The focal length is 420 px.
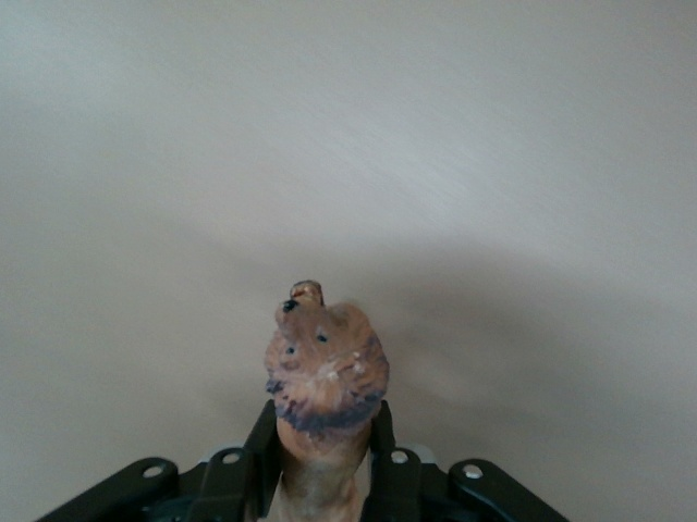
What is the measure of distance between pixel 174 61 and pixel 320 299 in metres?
0.163

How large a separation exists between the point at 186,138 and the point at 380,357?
0.160m

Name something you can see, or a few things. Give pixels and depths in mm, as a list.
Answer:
- lion statue (325, 364): 104 mm

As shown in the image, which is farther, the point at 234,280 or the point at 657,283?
the point at 234,280

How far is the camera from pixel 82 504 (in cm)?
9.6

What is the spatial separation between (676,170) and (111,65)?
0.884 feet

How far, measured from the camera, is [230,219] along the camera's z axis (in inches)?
8.38

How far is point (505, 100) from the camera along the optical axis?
18.2cm

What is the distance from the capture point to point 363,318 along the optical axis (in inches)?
4.82

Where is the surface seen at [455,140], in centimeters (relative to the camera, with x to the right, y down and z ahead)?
(4.6, -5.6, 18.7)

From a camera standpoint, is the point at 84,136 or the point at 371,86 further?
the point at 84,136

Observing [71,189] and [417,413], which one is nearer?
[417,413]

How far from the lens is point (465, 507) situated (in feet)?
0.336

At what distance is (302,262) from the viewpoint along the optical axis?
208 mm

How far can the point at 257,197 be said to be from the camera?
0.684 ft

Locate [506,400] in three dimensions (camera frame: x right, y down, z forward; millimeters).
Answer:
(72, 63, 196)

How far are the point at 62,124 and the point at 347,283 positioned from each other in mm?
177

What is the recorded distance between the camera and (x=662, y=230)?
0.175 m
